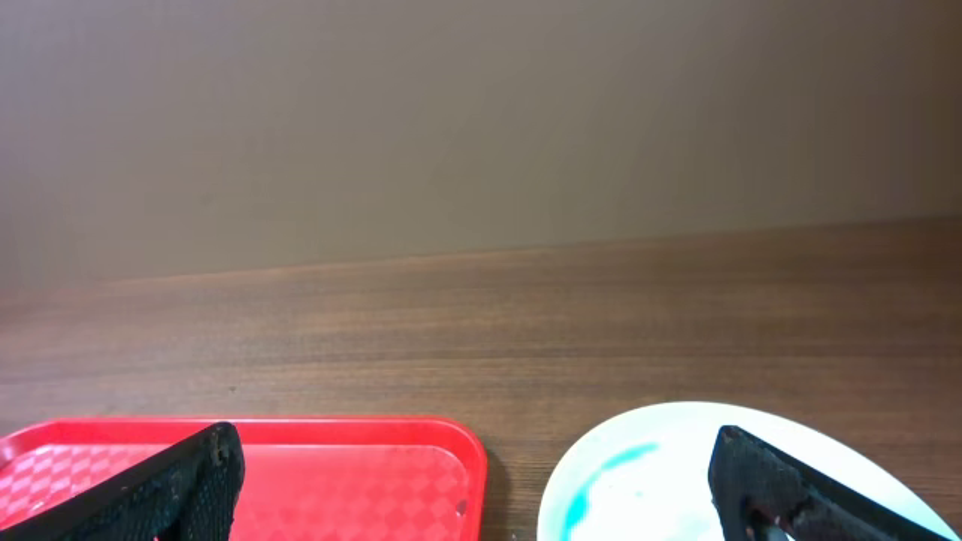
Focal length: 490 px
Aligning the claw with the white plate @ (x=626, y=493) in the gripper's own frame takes 9 cm right and 16 cm down.
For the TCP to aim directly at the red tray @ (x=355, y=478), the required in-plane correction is 8 cm left and 19 cm down.
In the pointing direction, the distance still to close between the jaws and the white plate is 13 cm.
